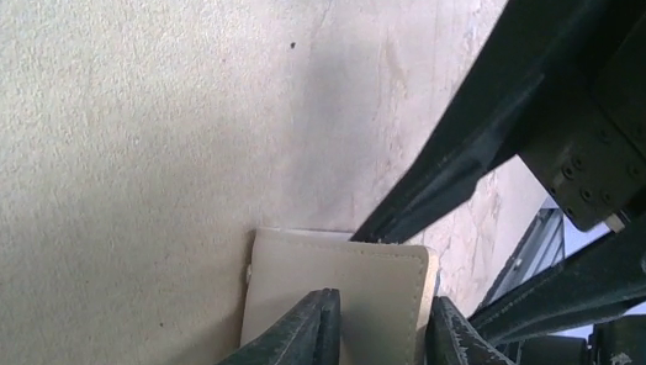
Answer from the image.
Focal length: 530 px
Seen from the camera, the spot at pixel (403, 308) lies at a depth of 13.5 cm.
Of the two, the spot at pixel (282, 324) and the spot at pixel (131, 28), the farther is the spot at pixel (131, 28).
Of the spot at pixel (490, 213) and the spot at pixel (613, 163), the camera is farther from the spot at pixel (490, 213).
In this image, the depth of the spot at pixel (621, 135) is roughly 14.2 cm.
